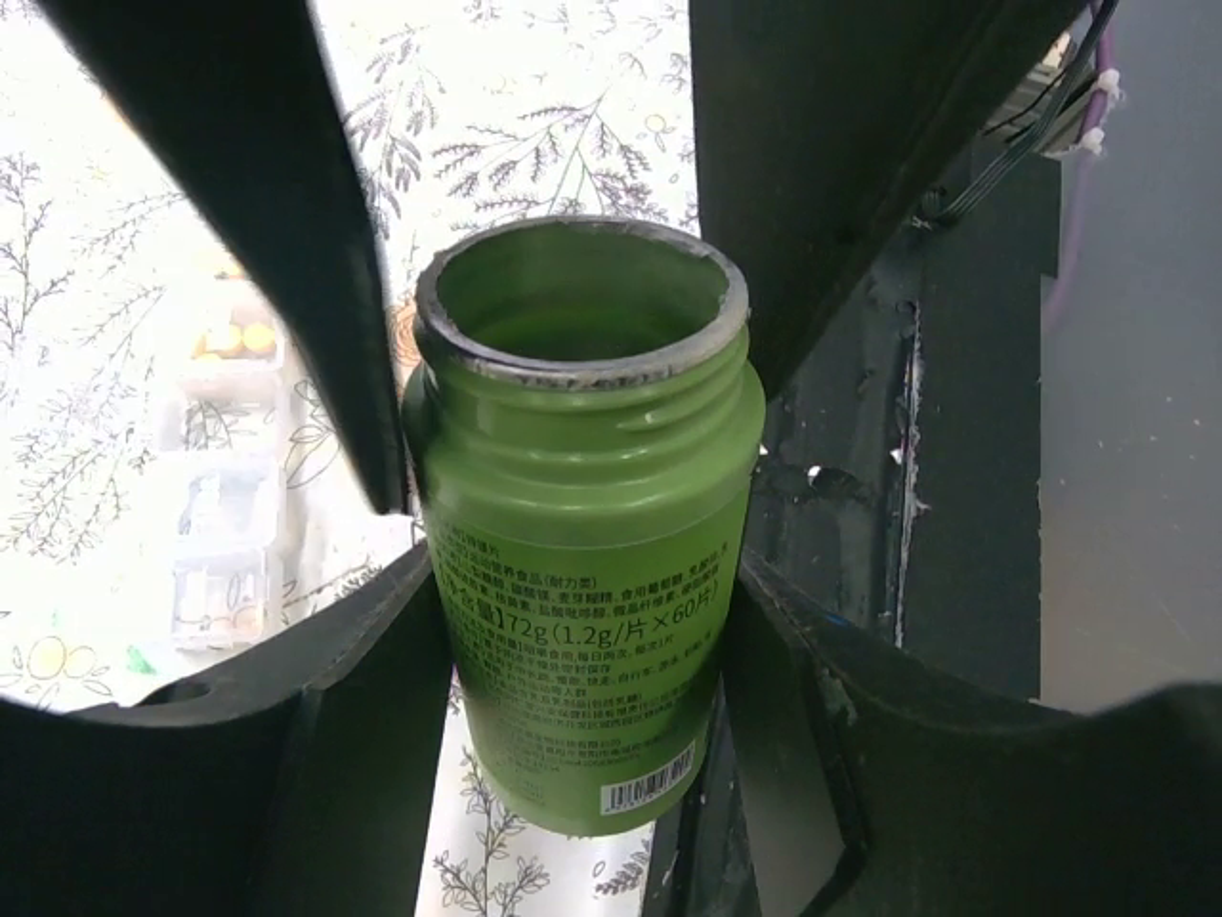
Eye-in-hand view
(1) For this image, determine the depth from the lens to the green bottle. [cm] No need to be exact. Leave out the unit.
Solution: 8
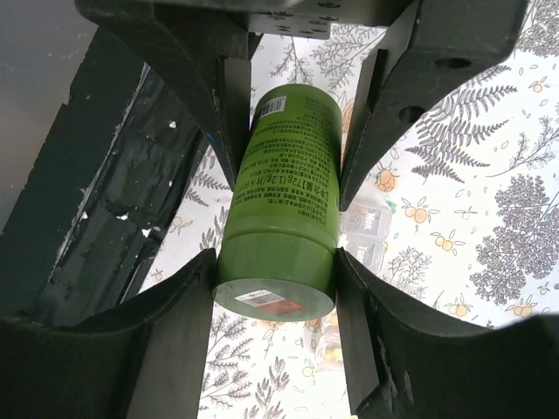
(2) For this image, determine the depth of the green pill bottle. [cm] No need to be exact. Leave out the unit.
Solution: 13
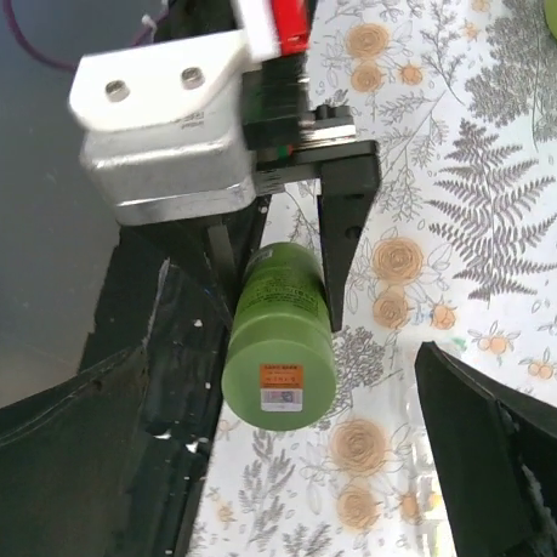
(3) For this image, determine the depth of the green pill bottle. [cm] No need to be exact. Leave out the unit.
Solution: 20
